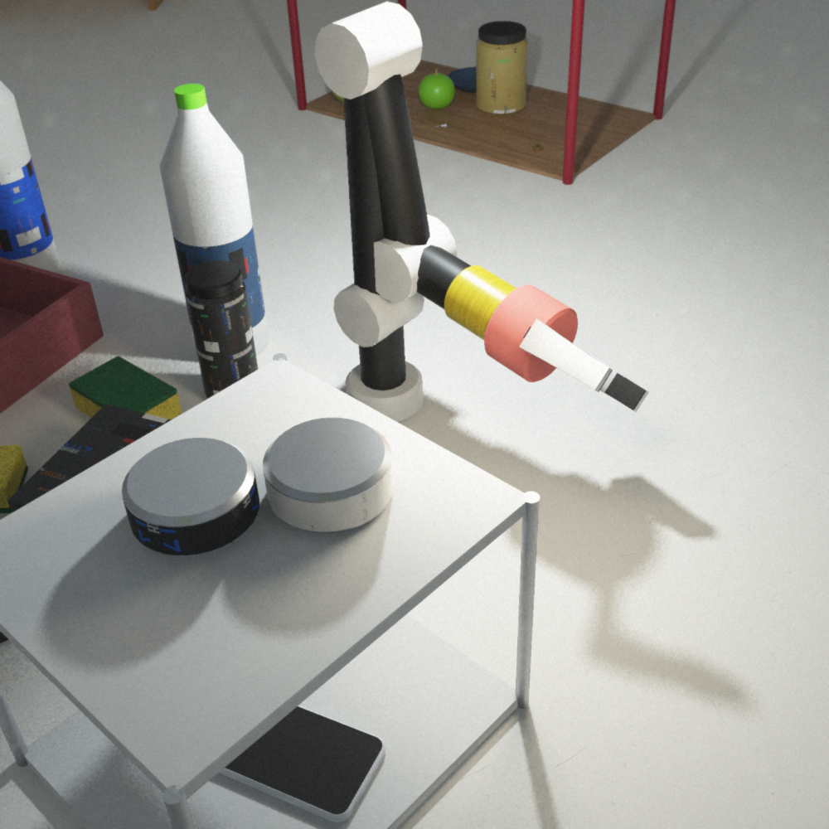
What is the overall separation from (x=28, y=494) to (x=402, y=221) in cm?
42.7

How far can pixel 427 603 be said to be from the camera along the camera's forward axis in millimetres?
925

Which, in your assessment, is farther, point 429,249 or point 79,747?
point 429,249

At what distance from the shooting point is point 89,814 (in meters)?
0.761

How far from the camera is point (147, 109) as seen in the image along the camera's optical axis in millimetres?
1851

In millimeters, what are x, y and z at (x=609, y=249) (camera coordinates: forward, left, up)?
(1406, -261, 220)

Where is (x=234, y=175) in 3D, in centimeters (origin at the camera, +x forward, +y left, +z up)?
(110.1, 18.9, 25.0)

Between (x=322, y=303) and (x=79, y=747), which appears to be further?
(x=322, y=303)

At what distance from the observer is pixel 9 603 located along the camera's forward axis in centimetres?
64.3

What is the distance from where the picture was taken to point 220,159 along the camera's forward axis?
1087mm

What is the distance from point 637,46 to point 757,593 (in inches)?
55.20

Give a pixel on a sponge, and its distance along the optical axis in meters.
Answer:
(124, 390), 1.131 meters

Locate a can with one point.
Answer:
[328, 474]

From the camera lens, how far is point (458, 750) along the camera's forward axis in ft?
2.602

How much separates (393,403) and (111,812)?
19.56 inches

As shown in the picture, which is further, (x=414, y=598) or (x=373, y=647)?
(x=373, y=647)

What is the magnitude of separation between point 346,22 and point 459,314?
0.272 m

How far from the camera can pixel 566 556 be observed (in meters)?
0.964

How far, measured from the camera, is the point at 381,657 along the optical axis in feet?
2.837
